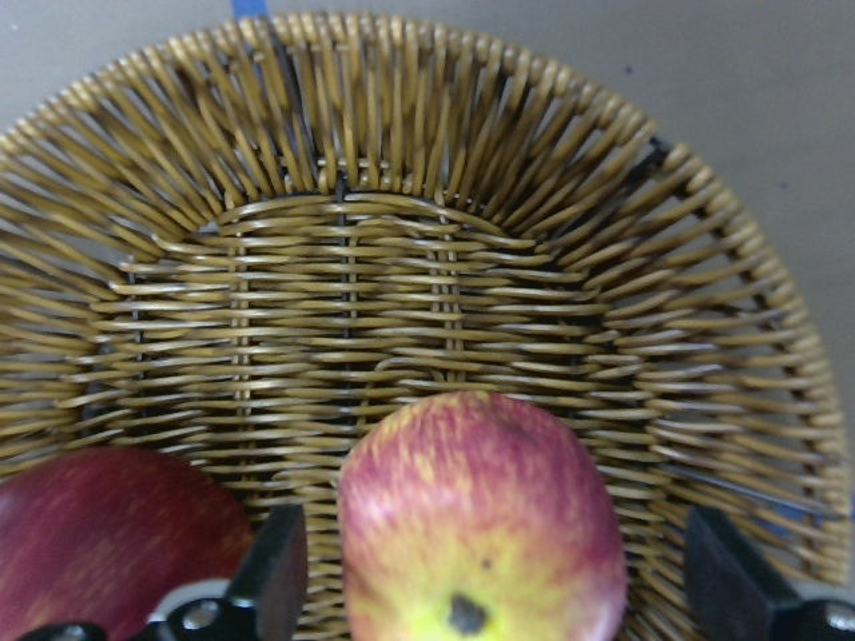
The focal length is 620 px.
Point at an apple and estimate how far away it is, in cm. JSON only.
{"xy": [478, 521], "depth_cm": 13.5}
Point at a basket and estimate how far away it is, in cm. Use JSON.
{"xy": [289, 226], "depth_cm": 19.4}
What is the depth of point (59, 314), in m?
0.19
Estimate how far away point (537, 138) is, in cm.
16.6
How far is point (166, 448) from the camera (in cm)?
20.4
